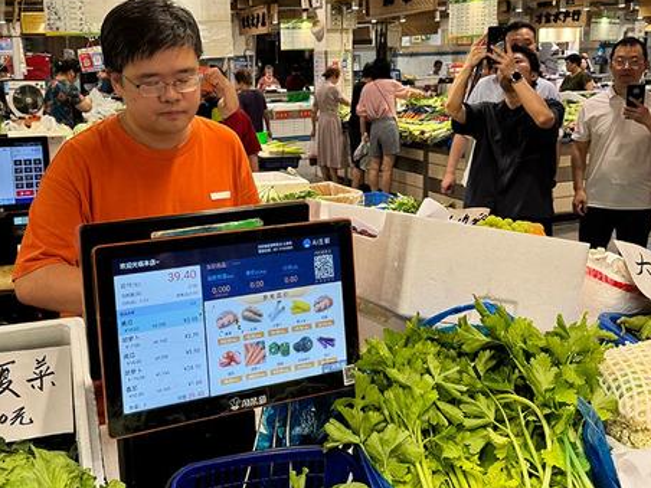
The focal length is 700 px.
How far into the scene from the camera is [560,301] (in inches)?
72.9

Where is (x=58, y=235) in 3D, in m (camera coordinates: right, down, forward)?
(-0.68, -0.02, 1.74)

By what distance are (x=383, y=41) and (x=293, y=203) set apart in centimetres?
1514

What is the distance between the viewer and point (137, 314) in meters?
1.24

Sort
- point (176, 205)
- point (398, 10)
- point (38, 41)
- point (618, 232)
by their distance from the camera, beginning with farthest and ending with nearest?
point (38, 41), point (398, 10), point (618, 232), point (176, 205)

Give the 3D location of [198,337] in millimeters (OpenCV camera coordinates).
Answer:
(-237, 173, 1298)

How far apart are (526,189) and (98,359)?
3.37 m

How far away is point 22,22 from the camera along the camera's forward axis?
15.3 metres

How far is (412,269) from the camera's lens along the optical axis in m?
1.98

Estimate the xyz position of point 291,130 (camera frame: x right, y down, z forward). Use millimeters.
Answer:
(-744, -2492, 15119)

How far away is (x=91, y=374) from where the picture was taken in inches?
56.9

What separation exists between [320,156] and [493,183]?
732cm

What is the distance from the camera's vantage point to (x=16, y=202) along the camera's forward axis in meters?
3.67

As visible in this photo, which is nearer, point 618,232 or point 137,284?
point 137,284

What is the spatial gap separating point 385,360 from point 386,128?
851 cm

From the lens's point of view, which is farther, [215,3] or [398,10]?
[398,10]

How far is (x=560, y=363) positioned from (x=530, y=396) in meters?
0.09

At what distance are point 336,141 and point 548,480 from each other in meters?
10.2

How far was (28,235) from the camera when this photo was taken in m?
1.76

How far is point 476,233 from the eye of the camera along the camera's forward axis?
1.90 meters

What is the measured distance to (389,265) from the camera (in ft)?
6.73

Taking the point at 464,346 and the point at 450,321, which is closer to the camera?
the point at 464,346

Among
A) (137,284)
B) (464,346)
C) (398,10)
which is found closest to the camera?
(137,284)
